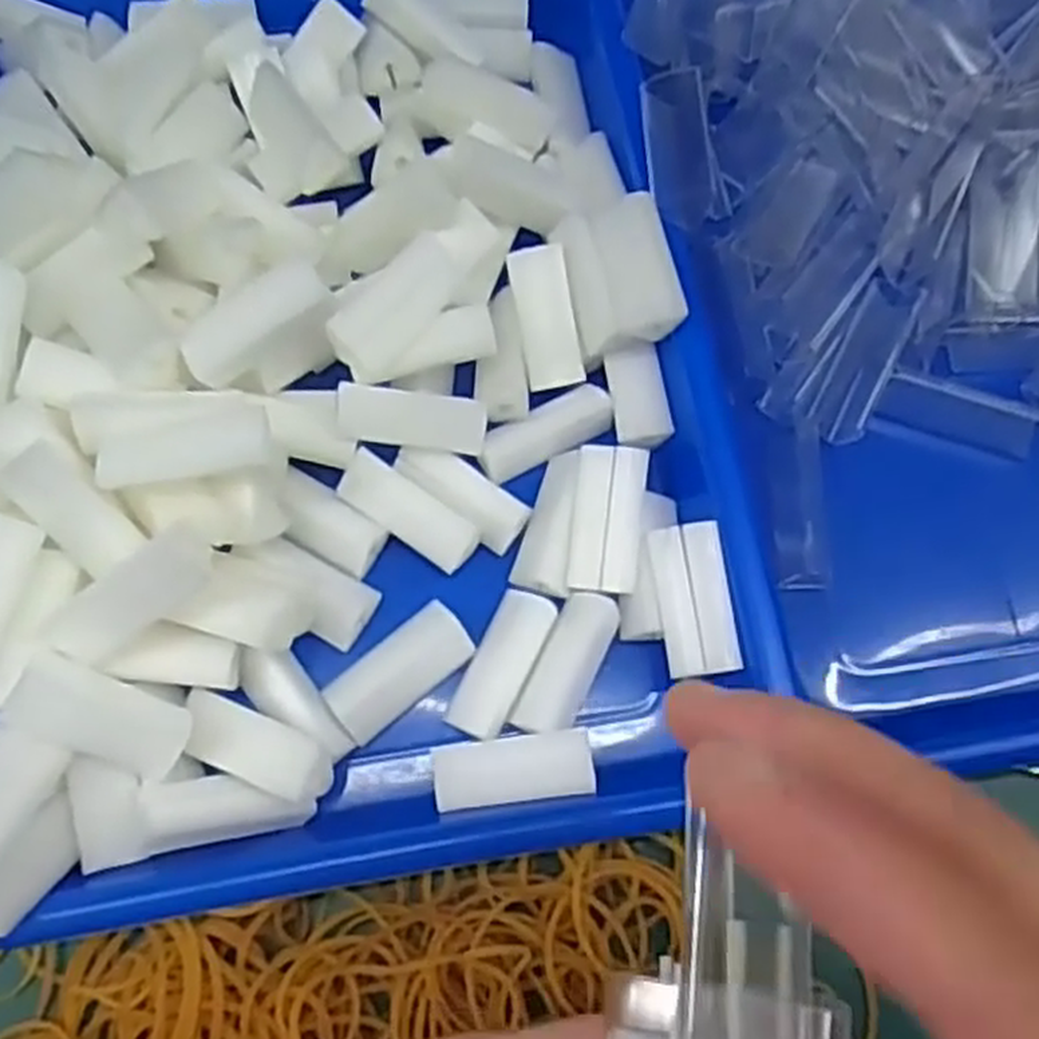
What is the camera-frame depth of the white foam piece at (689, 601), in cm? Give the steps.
Edge pixels: (681, 524), (708, 676)
Real size parallel to the image plane ≈ 4.6 cm
Size in pixels = √((708 − 681)² + (676 − 524)²) = 154 px
Focal length ≈ 980 px
Depth = focal length × real size ÷ size in pixels = 980 × 4.6 ÷ 154 = 29.3 cm
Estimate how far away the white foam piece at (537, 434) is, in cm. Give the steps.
Edge pixels: (481, 464), (610, 399)
Real size parallel to the image plane ≈ 4.7 cm
Size in pixels = √((610 − 481)² + (464 − 399)²) = 144 px
Depth = focal length × real size ÷ size in pixels = 980 × 4.7 ÷ 144 = 32.0 cm
